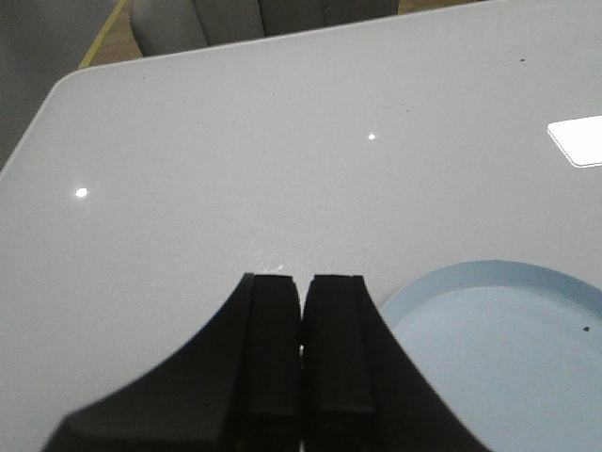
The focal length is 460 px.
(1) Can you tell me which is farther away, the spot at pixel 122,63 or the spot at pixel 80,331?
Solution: the spot at pixel 122,63
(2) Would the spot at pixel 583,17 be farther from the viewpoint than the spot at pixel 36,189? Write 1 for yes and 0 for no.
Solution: 1
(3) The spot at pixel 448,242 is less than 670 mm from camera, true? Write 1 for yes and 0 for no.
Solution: 1
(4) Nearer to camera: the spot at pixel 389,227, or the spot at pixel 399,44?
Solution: the spot at pixel 389,227
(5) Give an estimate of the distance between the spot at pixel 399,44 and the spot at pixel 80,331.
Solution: 520 mm
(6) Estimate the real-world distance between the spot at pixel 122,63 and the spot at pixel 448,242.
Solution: 579 mm
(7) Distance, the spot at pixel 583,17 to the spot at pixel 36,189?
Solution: 712 mm
